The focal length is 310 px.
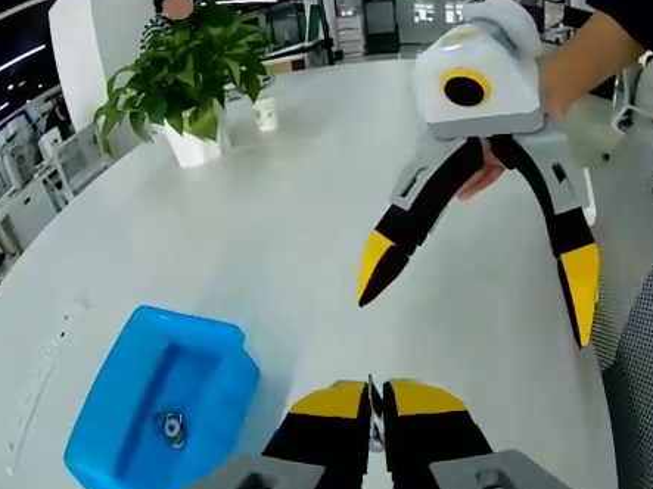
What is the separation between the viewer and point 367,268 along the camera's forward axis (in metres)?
0.203

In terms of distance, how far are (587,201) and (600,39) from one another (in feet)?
0.562

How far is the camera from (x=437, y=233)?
31.6 centimetres

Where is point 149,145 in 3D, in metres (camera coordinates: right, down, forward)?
(-0.646, -0.345, 0.949)

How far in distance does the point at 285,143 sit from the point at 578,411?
2.053 feet

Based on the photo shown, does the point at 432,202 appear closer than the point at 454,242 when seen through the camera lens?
Yes

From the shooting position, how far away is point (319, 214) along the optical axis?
1.260 feet

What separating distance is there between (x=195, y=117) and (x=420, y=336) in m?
0.519

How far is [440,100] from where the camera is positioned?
0.156 m

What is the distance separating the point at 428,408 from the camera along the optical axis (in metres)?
0.081

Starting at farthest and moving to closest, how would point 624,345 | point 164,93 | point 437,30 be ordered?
point 437,30, point 164,93, point 624,345

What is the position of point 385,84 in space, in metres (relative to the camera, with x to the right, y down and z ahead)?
(0.180, -0.531, 0.924)

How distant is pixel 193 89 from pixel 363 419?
576 mm

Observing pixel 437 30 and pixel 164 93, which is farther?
pixel 437 30

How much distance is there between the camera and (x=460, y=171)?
194 mm

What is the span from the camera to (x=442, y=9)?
14.010 feet

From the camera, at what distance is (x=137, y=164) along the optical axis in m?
0.799

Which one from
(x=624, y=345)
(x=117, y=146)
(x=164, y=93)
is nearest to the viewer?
(x=624, y=345)

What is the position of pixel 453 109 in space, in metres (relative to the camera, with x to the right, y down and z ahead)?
(0.071, -0.078, 0.157)

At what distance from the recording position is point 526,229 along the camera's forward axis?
290 millimetres

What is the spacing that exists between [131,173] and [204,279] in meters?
0.635

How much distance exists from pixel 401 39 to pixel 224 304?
623.4 centimetres

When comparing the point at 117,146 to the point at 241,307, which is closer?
the point at 241,307
